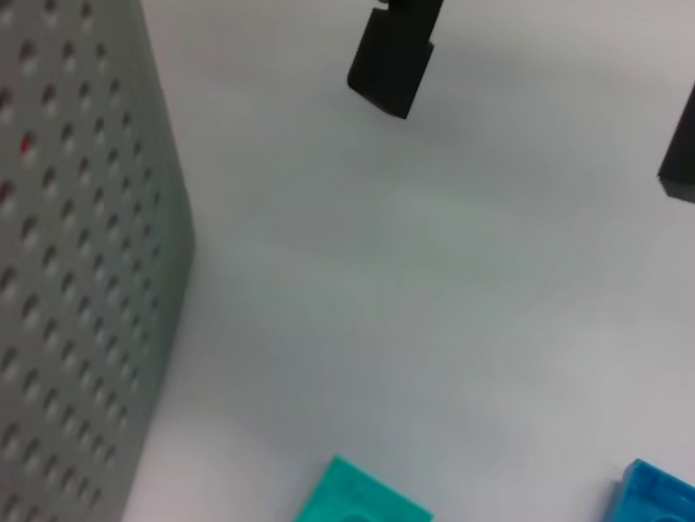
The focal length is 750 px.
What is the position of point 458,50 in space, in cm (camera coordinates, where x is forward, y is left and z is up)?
(29.7, -4.3, 8.2)

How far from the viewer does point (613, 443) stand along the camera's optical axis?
22.2 centimetres

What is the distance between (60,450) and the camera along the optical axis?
0.500ft

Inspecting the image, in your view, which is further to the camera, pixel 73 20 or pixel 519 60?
pixel 519 60

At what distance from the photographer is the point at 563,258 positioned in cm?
25.2

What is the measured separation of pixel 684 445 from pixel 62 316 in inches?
6.95

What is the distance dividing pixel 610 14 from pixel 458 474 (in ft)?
0.645

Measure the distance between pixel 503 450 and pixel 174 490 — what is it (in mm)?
96

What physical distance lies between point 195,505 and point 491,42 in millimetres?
203

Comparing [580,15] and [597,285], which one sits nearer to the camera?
[597,285]

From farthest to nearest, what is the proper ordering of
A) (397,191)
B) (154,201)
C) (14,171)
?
(397,191)
(154,201)
(14,171)

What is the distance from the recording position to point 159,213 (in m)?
0.194

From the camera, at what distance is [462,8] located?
0.308 m

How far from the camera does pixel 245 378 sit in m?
0.231

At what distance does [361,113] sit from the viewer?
0.926 ft

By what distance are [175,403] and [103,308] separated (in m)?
0.071

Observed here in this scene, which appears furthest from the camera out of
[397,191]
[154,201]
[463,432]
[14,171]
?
[397,191]

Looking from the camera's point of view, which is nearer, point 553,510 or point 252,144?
point 553,510

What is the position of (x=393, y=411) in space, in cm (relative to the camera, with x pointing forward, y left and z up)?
(22.7, -1.4, -4.5)

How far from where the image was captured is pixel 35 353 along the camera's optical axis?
0.445 feet

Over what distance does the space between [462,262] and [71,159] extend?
144 mm

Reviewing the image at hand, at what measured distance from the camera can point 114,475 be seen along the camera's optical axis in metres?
0.188

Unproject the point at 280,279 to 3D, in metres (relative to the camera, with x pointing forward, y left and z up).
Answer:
(0.248, 0.022, -0.006)
